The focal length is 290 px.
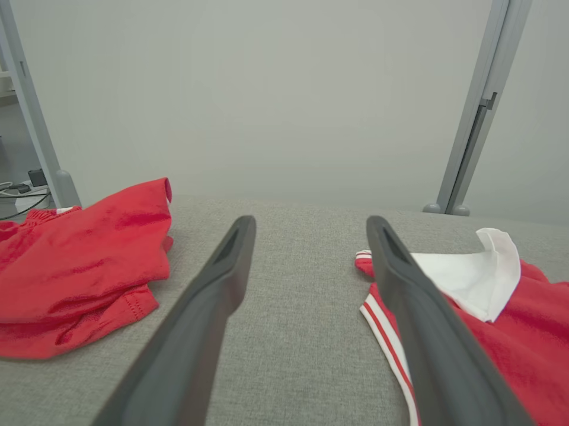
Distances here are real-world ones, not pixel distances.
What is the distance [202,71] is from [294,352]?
0.606m

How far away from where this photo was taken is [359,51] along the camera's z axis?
21.37 inches

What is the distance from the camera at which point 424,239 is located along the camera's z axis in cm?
32.4

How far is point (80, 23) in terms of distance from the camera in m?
0.623

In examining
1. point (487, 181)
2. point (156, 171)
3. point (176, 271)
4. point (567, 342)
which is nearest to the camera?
point (567, 342)

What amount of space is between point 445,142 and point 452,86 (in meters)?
0.118

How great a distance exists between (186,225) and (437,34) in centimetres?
55.2

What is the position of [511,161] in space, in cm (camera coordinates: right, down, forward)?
(50.7, -11.5, 58.3)

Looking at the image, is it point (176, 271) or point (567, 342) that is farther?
point (176, 271)

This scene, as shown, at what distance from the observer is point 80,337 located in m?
0.212

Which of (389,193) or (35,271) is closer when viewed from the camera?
(35,271)

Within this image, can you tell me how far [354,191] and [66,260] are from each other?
57.2 centimetres

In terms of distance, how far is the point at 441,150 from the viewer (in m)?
0.600

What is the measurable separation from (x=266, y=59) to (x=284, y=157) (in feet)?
0.693

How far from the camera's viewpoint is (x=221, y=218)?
37.6 centimetres

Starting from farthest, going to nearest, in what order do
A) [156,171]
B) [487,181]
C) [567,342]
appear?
[156,171] > [487,181] > [567,342]

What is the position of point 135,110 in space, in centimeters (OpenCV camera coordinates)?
(-34.3, -23.8, 69.9)

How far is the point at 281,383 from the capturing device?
7.37 inches

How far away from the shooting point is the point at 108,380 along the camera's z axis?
197mm

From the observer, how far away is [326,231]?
0.347 metres

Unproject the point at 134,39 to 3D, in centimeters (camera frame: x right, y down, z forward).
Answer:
(-31.1, -36.2, 61.9)

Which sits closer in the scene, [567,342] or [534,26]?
[567,342]

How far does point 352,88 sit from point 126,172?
0.608 meters
